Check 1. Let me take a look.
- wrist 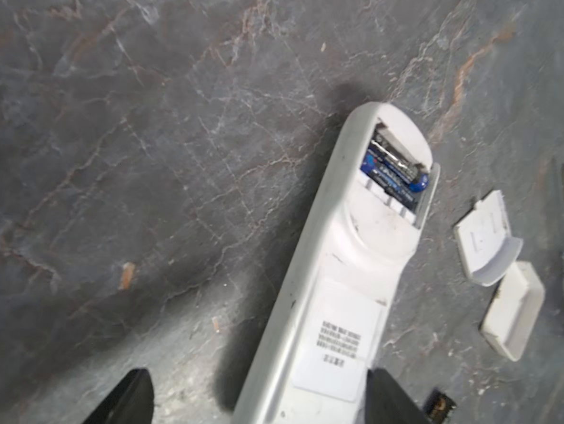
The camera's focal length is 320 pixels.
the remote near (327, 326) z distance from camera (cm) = 13.5
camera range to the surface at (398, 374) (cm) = 18.5
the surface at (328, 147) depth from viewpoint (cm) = 15.1
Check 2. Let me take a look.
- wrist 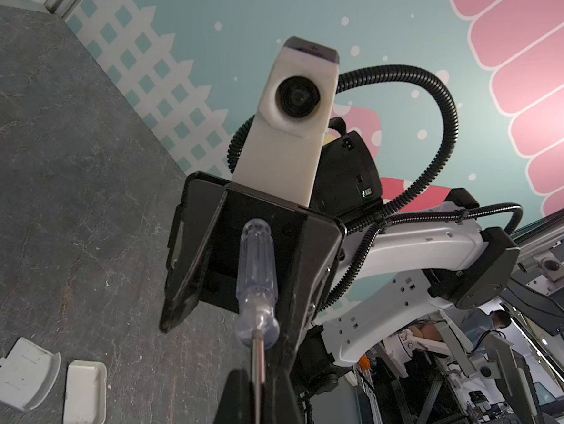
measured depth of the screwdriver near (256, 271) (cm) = 13.2
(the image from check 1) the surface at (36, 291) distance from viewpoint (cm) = 9.4
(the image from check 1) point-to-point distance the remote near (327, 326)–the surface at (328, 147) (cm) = 7.4
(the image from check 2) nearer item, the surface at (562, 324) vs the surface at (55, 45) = surface at (55, 45)
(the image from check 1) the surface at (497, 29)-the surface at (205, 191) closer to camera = surface at (205, 191)
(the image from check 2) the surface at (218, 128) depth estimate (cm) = 73.0
